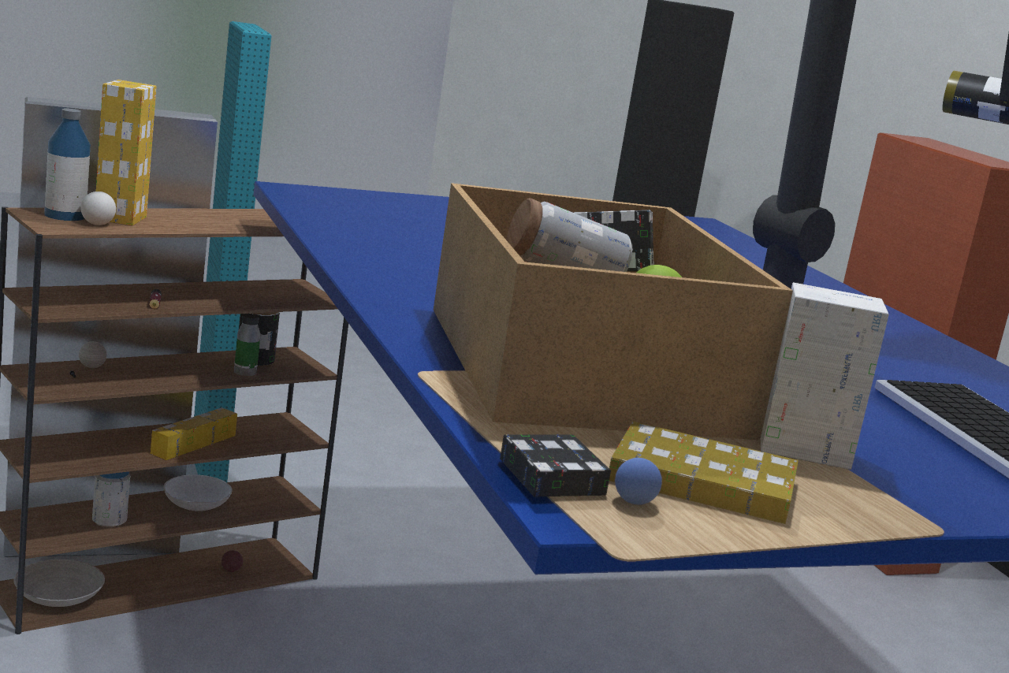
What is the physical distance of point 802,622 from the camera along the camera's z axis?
110.98 inches

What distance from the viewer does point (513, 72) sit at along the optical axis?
6.065m

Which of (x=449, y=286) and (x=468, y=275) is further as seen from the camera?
(x=449, y=286)

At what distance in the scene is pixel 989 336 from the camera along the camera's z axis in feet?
9.797

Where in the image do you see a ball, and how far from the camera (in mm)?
[638,481], 1196 mm

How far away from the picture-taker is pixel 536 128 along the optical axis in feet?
19.532

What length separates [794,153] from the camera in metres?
1.785

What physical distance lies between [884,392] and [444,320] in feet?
1.851

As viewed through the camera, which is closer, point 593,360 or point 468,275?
point 593,360

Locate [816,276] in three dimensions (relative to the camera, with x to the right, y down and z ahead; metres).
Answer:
(0.547, -0.106, 2.329)

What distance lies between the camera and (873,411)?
161.2cm

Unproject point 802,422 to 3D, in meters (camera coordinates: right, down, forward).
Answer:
(0.312, 0.090, 1.391)

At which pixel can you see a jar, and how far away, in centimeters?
(566, 239), 149.3 centimeters

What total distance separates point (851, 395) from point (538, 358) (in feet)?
1.076

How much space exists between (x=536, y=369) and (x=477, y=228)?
0.232 metres

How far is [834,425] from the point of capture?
1.386 meters

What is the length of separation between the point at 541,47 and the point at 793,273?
4.246m

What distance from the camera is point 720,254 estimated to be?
156.6 cm

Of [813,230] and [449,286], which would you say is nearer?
[449,286]
